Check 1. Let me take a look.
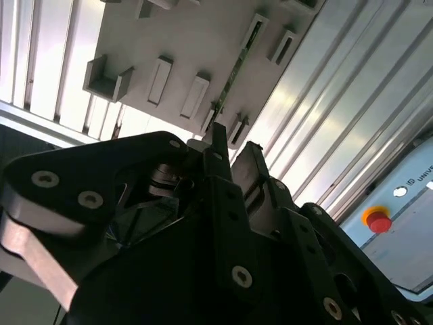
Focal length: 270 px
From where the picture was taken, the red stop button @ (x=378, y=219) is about 36.1 centimetres away.
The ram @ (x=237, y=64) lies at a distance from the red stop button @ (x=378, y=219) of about 27.9 centimetres.
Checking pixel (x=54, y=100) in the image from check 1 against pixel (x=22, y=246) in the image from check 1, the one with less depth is pixel (x=22, y=246) in the image from check 1.
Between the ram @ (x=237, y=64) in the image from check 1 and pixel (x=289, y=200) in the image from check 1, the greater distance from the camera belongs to the ram @ (x=237, y=64) in the image from check 1.
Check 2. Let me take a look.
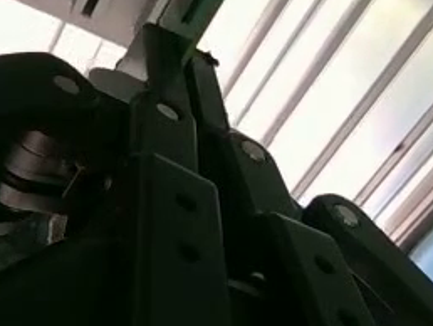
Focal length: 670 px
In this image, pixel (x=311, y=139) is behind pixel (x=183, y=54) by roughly 26.0 centimetres.
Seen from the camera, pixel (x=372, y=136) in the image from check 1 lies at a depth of 35.6 centimetres.
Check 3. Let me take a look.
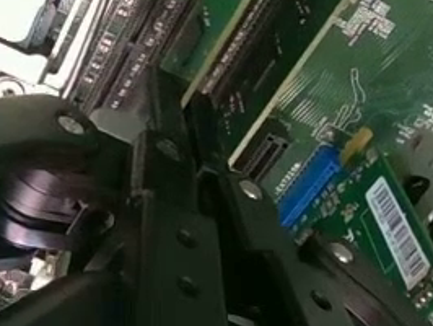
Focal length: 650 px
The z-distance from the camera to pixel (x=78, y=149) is 11.3 centimetres.
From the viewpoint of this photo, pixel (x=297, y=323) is 9.2 centimetres away.
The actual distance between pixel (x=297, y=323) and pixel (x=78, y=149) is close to 4.8 centimetres.
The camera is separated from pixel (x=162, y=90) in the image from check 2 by 13.1 centimetres.
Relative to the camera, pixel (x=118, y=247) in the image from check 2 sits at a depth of 8.9 centimetres.
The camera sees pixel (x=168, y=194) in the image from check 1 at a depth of 11.1 centimetres.
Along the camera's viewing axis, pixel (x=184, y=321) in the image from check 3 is 8.0 centimetres out.
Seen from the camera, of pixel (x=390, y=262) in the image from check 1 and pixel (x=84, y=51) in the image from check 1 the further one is pixel (x=390, y=262) in the image from check 1.
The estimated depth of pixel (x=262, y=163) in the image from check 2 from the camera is 13.2 centimetres.
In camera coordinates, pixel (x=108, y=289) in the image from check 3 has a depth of 8.8 centimetres.
